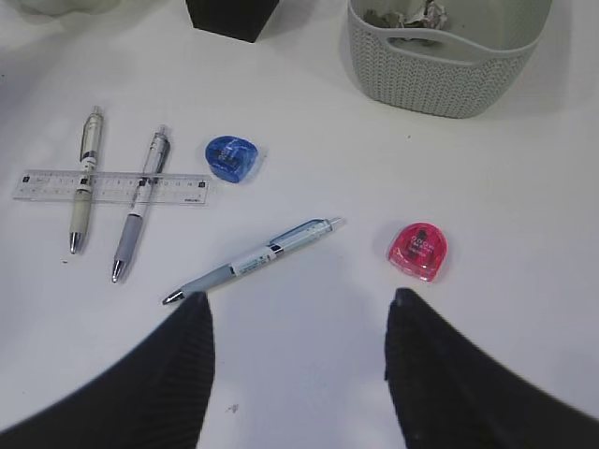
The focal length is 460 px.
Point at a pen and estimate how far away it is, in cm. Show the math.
Position in the image: (252, 260)
Edge pixels: (164, 304), (338, 217)
Apparent span = sqrt((338 - 164)^2 + (304 - 217)^2) = 195 px
Physical span: about 14.7 cm
Distance from the camera = focal length * physical span / apparent span = 460 * 14.7 / 195 = 34.7 cm
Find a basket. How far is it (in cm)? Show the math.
Position in the image: (440, 70)
Edge pixels: (350, 59), (529, 59)
Apparent span = 529 - 350 = 179 px
Physical span: about 13.9 cm
Distance from the camera = focal length * physical span / apparent span = 460 * 13.9 / 179 = 35.7 cm
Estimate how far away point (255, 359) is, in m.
0.322
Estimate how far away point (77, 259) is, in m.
0.366
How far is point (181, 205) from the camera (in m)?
0.384
